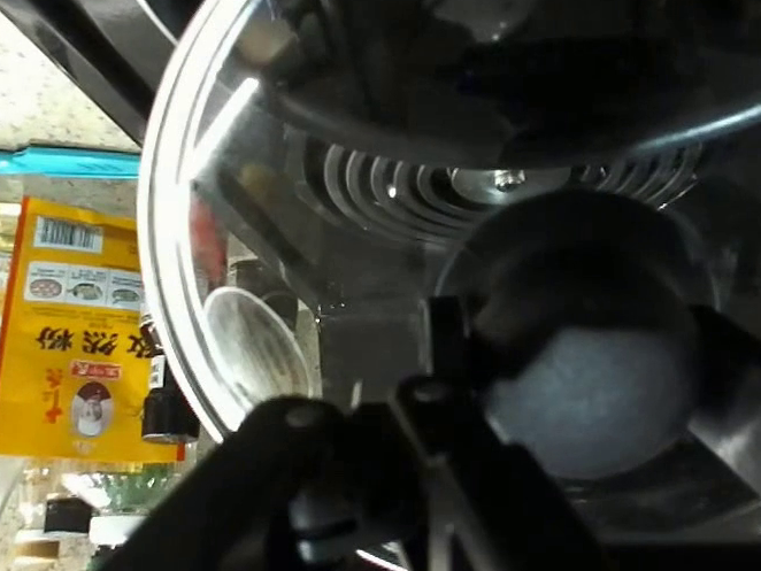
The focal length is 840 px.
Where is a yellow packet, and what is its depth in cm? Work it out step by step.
Pixel: (72, 375)
Edges: (80, 458), (120, 218)
Size in pixels = sqrt((120 - 80)**2 + (458 - 218)**2) = 243 px
Actual size ~ 16.3 cm
Depth = focal length * actual size / size in pixels = 840 * 16.3 / 243 = 56.3 cm
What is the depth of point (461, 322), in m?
0.152
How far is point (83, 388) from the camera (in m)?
0.538
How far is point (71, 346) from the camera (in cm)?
54.3
